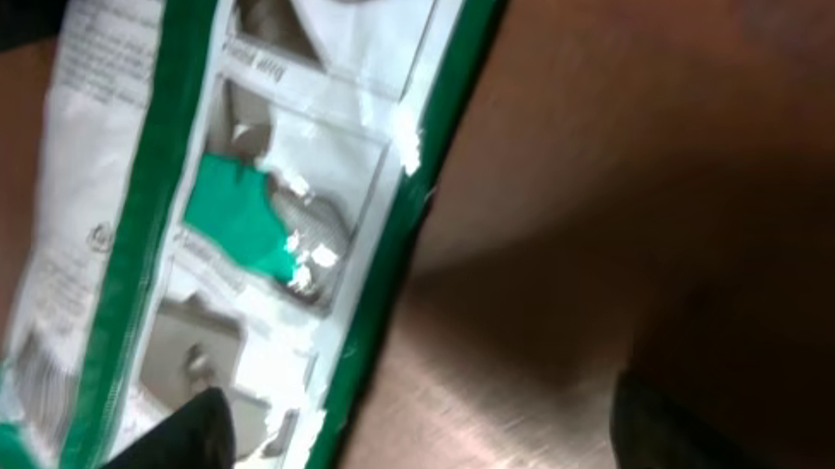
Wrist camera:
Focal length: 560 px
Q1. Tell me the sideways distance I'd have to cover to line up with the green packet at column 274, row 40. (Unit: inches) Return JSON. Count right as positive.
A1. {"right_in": -1.1}

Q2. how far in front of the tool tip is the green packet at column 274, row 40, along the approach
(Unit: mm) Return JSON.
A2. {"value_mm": 48}

